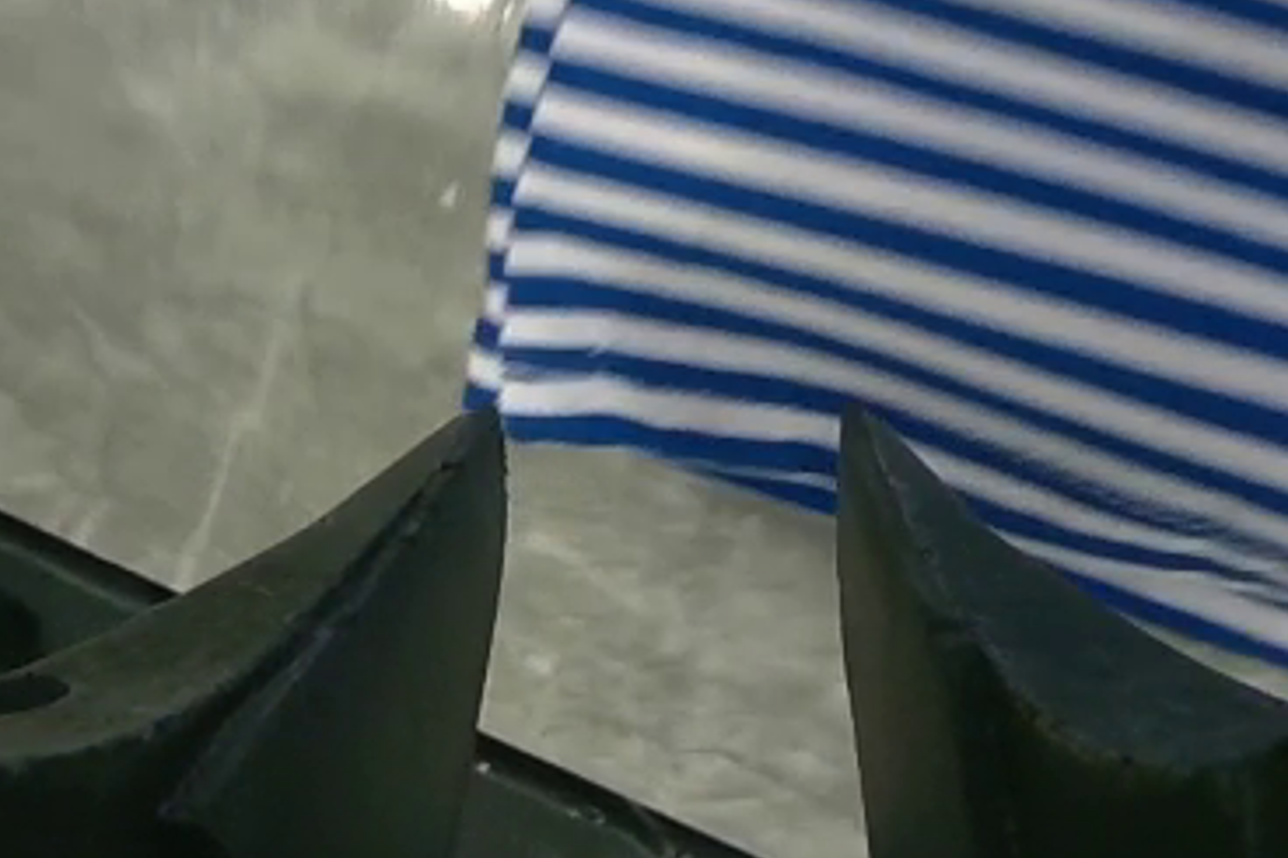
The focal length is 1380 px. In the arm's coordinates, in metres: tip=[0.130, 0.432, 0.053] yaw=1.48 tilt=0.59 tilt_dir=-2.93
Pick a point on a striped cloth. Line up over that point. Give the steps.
Striped cloth: at (1163, 19)
Where the gripper would land: (735, 337)
Gap right in the picture ≈ 0.051 m
Gap up in the picture ≈ 0.043 m
Picture right, in the arm's axes = (cos(yaw), sin(yaw)) = (cos(1.48), sin(1.48)) = (0.091, 0.996)
Picture up, in the arm's axes = (-sin(yaw), cos(yaw)) = (-0.996, 0.091)
Move = gap right × picture right + gap up × picture up = 0.051 × (0.091, 0.996) + 0.043 × (-0.996, 0.091) = (-0.038, 0.055) m
Target = tip + move = (0.130, 0.432) + (-0.038, 0.055) = (0.092, 0.487) m
Length of the move = √((-0.038)² + 0.055²) = 0.067 m
Already lined up (within 0.02 m)? 0.067 ≥ 0.02, so no
